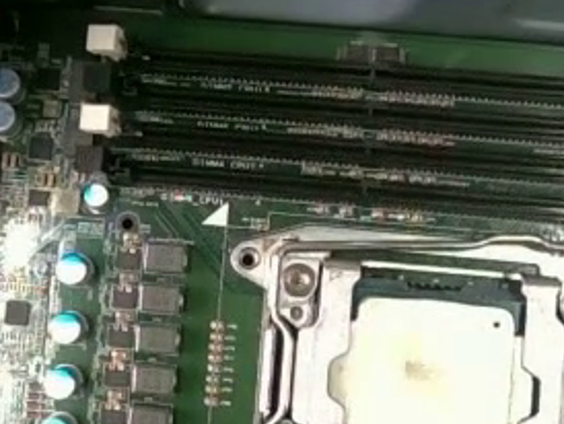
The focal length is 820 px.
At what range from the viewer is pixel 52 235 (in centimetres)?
20.8

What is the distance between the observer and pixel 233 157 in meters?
0.214

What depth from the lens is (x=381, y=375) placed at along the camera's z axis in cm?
20.4

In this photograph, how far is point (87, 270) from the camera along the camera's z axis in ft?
0.662

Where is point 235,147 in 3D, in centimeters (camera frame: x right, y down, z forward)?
(-1.2, -1.7, 21.4)

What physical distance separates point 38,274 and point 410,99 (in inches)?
4.21

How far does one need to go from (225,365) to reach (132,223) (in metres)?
0.044

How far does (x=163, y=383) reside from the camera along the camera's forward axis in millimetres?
201

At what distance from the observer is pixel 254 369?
20.8 cm

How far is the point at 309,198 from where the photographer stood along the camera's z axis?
214mm

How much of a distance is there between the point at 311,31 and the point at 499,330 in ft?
0.293

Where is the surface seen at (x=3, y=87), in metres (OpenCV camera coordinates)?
(-0.072, -0.032, 0.204)

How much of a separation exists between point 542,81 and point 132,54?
0.105 meters

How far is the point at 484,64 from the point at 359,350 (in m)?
0.081

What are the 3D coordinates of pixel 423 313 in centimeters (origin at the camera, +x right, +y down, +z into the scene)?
(3.4, 2.5, 20.6)

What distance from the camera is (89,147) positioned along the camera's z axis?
0.642 ft

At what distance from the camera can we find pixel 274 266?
210 mm

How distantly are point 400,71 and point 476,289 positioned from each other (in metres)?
0.059
